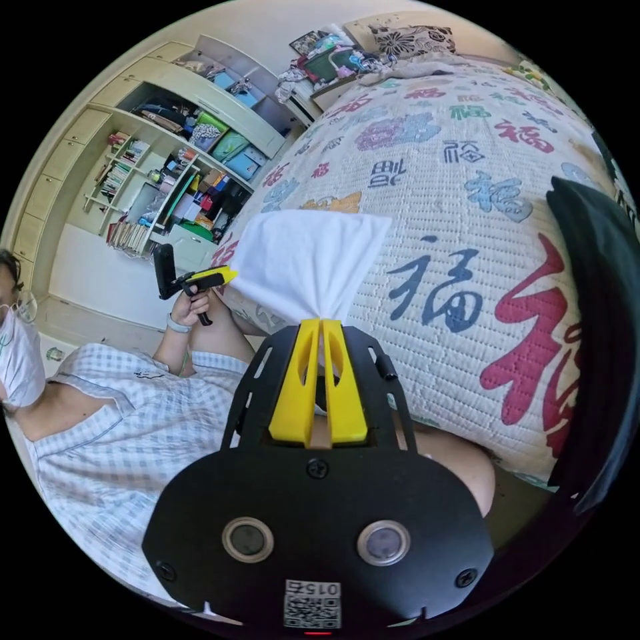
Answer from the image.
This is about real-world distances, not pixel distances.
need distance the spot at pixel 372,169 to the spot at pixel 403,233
Just about 15.4cm.
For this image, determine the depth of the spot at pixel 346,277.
19.9cm.
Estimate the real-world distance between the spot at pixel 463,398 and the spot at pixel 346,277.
16.4cm or so.
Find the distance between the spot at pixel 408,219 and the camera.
It's roughly 18.2cm from the lens.
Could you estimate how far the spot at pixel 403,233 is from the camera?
Estimated at 18.4cm.
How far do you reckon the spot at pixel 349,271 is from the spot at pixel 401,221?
I get 8.9cm.
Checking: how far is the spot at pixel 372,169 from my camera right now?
Looks like 23.3cm.
